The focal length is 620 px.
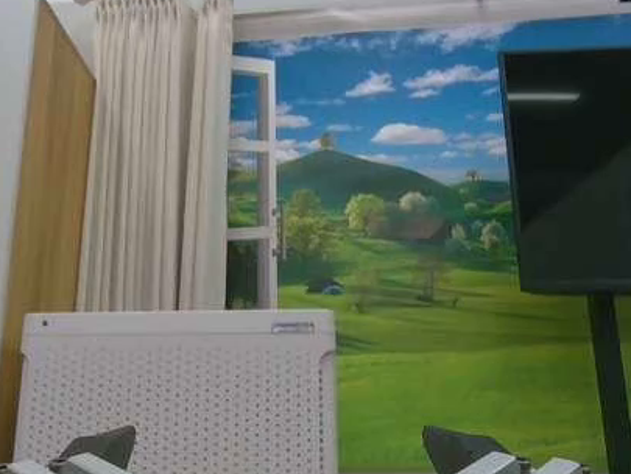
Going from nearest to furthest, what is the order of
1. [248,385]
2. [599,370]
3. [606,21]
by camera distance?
[248,385]
[599,370]
[606,21]

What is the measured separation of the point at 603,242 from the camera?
1.333 meters

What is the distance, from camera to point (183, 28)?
170.6 cm

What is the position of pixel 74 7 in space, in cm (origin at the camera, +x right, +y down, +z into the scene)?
(-71.9, -68.3, 182.2)

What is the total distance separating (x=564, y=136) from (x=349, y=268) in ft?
1.856

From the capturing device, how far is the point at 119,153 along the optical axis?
1562 mm

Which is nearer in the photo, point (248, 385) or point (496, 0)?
point (248, 385)

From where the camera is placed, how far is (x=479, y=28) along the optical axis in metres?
1.812

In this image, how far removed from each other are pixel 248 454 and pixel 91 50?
50.81 inches

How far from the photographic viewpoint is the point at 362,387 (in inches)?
58.87

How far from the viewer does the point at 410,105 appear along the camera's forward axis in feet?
5.717

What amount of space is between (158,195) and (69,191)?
0.215m

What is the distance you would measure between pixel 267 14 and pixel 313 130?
1.304 ft

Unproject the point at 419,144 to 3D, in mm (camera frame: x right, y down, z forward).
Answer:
(272, -243, 1703)

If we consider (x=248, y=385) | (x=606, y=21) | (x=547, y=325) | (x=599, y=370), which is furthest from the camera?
(x=606, y=21)

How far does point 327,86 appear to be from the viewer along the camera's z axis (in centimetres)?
176.8

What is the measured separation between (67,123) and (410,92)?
909 millimetres

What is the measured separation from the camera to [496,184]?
1660 mm

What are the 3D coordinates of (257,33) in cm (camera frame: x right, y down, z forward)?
(-17.2, -58.6, 182.9)

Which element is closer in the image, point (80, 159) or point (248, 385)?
point (248, 385)

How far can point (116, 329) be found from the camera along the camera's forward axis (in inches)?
40.28

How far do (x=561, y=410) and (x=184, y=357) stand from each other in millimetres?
942

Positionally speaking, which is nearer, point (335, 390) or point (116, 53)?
point (335, 390)
